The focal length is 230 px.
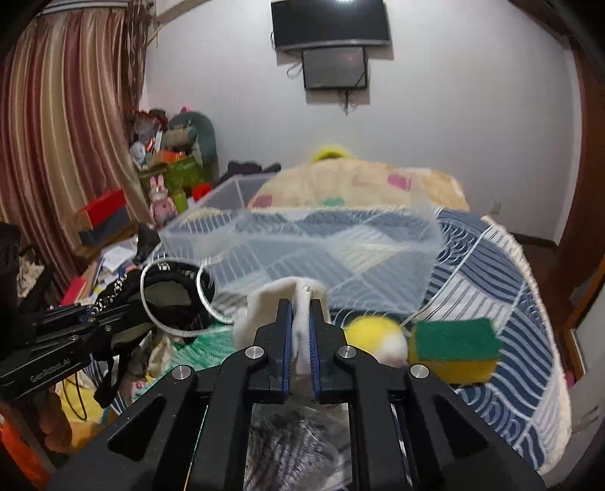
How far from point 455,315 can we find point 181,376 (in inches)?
7.94

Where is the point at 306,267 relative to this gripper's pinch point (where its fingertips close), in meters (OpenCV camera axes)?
(0.007, -0.024, 0.052)

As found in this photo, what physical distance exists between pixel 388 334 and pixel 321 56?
5.131 ft

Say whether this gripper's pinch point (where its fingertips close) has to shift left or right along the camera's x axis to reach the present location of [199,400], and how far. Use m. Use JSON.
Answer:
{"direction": "left", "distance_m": 0.033}

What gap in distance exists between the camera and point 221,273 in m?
0.22

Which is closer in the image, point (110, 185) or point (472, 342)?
point (472, 342)

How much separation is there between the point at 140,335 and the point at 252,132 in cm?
170.1

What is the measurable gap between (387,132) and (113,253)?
163.2 cm

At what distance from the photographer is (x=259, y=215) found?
37.5 cm

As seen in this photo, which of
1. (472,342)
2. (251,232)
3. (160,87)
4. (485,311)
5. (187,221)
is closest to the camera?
(472,342)

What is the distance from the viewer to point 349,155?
1.46 meters

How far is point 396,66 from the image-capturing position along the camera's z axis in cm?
101.8

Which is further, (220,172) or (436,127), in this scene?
(220,172)

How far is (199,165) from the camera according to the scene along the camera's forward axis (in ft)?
5.21

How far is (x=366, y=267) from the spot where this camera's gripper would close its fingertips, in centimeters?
6.4

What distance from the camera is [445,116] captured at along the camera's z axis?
1087mm

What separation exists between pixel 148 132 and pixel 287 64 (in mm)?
1245

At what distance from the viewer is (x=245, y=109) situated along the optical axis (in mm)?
1460

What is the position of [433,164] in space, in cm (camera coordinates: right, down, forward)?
(92.5, -58.4, 130.0)

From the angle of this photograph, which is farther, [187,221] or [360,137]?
[360,137]

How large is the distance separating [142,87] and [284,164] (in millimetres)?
1629

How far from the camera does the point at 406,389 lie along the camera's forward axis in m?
0.06

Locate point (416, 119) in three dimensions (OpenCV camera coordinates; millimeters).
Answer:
(768, -840, 1180)

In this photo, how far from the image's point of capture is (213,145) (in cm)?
158.1

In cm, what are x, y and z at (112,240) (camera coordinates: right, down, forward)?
(-88.6, -5.3, 87.7)

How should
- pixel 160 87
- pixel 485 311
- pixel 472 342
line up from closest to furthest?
pixel 472 342, pixel 485 311, pixel 160 87

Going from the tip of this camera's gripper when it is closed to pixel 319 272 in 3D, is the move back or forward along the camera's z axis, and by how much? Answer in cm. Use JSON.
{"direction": "forward", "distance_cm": 5.1}
